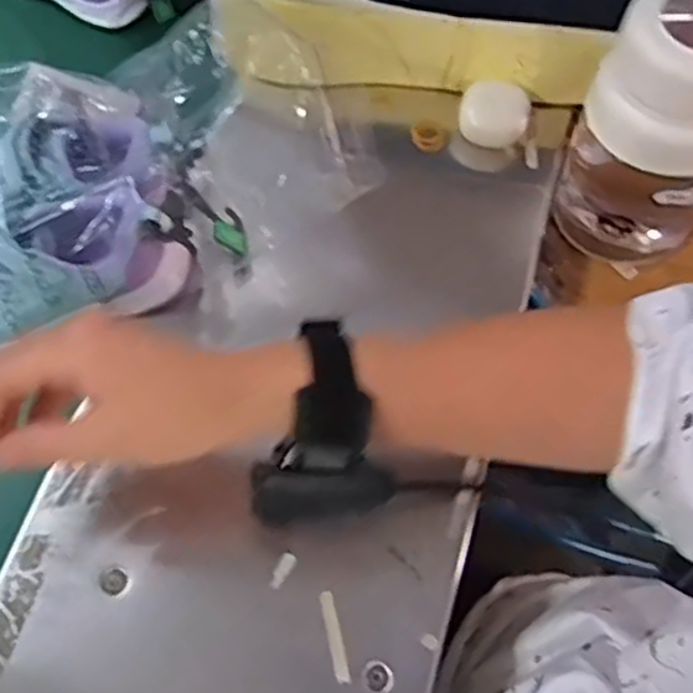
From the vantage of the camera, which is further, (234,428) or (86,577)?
(86,577)

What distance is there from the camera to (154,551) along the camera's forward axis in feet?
1.455

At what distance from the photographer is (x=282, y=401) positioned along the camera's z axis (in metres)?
0.367

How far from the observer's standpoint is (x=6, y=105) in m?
0.483

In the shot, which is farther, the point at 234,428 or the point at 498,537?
the point at 498,537

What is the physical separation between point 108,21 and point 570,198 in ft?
1.252

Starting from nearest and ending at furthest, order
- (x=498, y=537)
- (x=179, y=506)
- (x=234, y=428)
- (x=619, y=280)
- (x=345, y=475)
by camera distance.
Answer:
(x=234, y=428) → (x=345, y=475) → (x=179, y=506) → (x=619, y=280) → (x=498, y=537)

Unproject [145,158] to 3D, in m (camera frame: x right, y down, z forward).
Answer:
(-0.128, -0.119, 0.492)

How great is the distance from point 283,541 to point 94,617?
0.111 m

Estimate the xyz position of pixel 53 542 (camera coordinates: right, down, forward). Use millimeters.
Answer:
(-165, 110, 438)

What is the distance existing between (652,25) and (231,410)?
12.58 inches

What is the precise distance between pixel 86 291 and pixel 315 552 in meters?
0.202

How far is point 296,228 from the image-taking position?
611mm

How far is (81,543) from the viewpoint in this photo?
43.8 centimetres

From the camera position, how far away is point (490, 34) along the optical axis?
0.544m

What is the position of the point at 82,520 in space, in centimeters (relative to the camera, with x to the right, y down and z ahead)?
(-15.1, 9.9, 44.3)

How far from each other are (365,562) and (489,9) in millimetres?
366

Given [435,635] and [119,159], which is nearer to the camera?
[435,635]

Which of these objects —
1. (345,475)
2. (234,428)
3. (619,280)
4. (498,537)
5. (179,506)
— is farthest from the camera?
(498,537)

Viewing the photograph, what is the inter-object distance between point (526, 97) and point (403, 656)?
0.369 metres

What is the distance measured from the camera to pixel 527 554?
2.439ft

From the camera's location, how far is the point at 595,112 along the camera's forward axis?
1.677 feet

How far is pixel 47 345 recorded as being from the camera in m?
0.345
